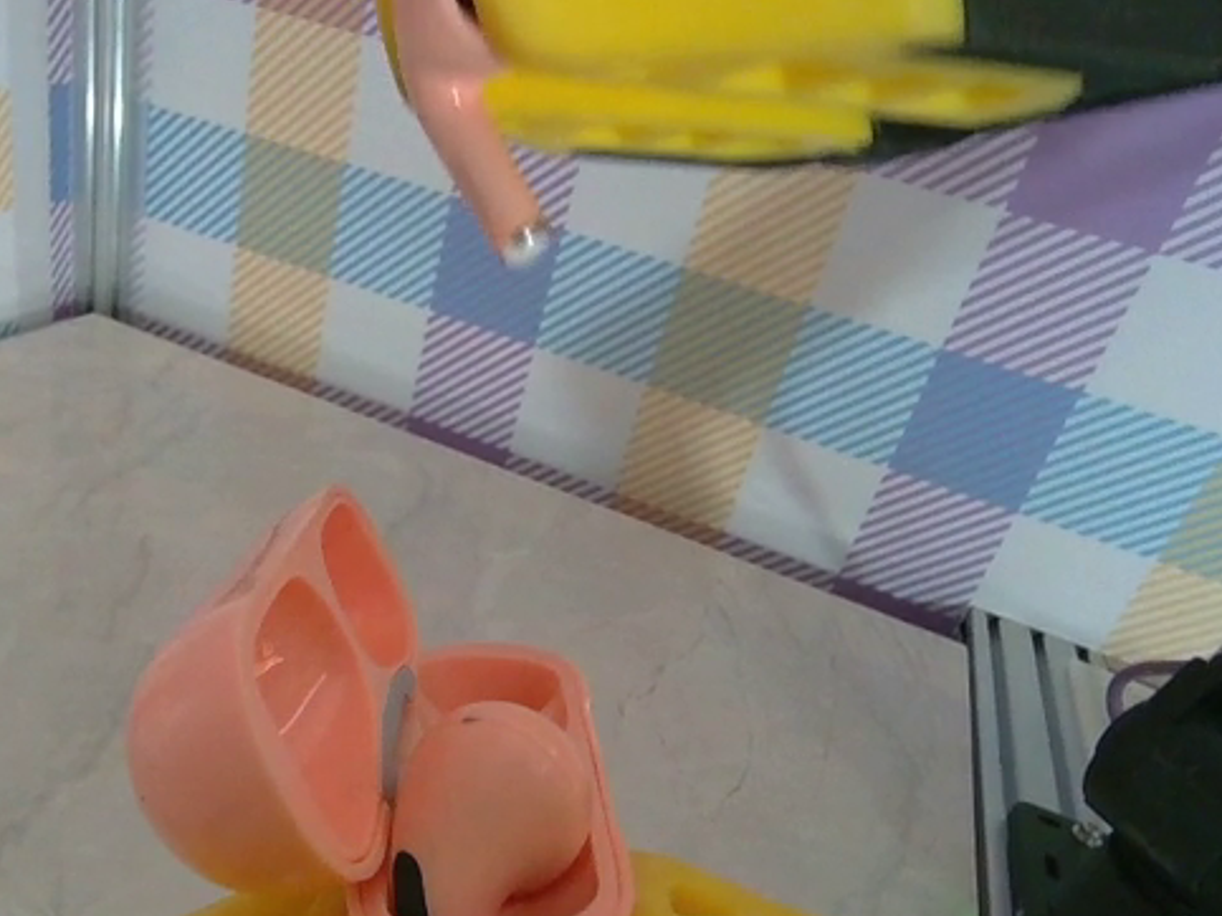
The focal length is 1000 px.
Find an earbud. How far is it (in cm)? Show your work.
Pixel: (494, 790)
Edges: (393, 819), (590, 819)
Apparent span = 590 - 393 = 197 px
Physical span ≈ 1.5 cm
Depth = focal length × physical span / apparent span = 1000 × 1.5 / 197 = 7.6 cm
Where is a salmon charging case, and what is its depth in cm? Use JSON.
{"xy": [309, 722], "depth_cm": 7.9}
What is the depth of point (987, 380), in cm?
63.2
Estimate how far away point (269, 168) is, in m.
0.765
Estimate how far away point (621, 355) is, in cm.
71.8
